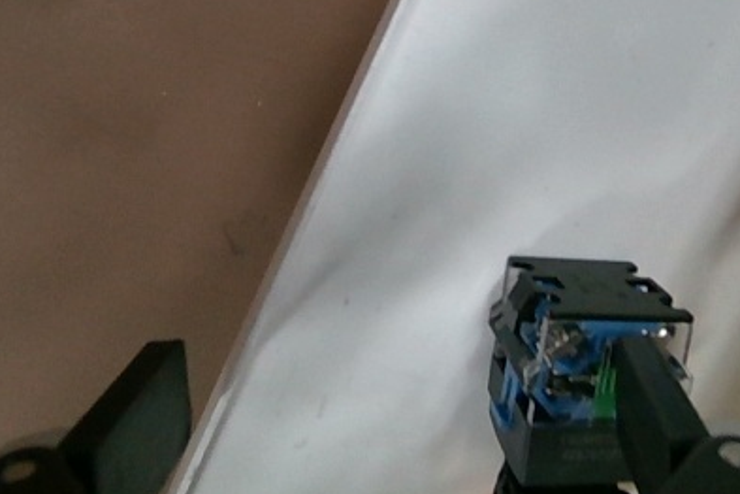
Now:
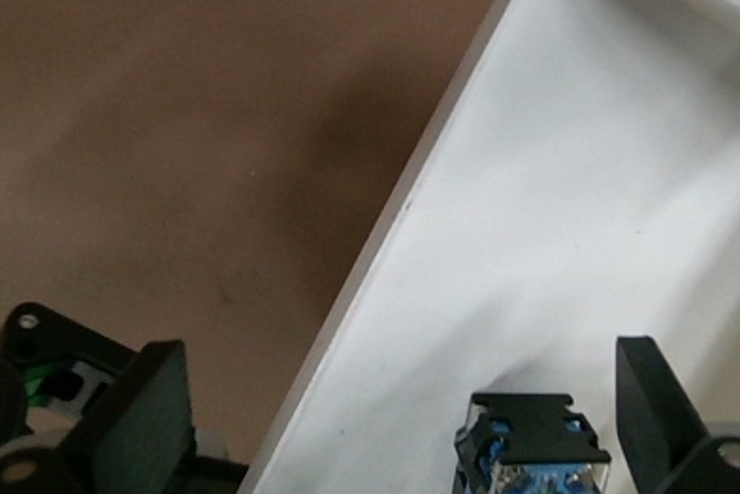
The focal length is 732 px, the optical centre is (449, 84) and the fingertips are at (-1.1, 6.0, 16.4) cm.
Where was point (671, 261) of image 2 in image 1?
out of view
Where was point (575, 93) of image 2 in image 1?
out of view
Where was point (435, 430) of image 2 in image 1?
[464, 304]
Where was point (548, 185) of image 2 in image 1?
out of view
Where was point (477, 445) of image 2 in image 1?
[517, 308]
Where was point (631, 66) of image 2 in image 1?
out of view
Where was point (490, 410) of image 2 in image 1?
[533, 271]
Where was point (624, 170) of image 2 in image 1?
out of view
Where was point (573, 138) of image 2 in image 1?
out of view
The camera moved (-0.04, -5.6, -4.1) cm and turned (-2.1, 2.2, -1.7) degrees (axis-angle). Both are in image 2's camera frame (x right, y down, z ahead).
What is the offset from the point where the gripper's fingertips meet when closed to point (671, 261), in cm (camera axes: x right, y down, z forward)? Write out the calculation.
Same point in image 1: out of view, so can't triangulate
Depth by eye ≈ 21.4 cm
Right of the camera = (x − centre x) × depth ÷ focal length = (671 − 449) × 21.4 ÷ 732 = 6.5 cm
Down from the camera = (y − centre y) × depth ÷ focal length = (261 − 84) × 21.4 ÷ 732 = 5.2 cm
From the fingertips = (right, down, depth) − fingertips = (6.5, 5.2, 21.4) − (-1.1, 6.0, 16.4) = (7.6, -0.8, 5.0) cm
Between the fingers? no
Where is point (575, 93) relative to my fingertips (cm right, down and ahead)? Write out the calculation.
Same point in image 1: out of view, so can't triangulate
Depth by eye ≈ 19.0 cm
Right of the camera = (x − centre x) × depth ÷ focal length = (575 − 449) × 19.0 ÷ 732 = 3.3 cm
Down from the camera = (y − centre y) × depth ÷ focal length = (93 − 84) × 19.0 ÷ 732 = 0.2 cm
From the fingertips = (right, down, depth) − fingertips = (3.3, 0.2, 19.0) − (-1.1, 6.0, 16.4) = (4.4, -5.8, 2.6) cm
Between the fingers? no
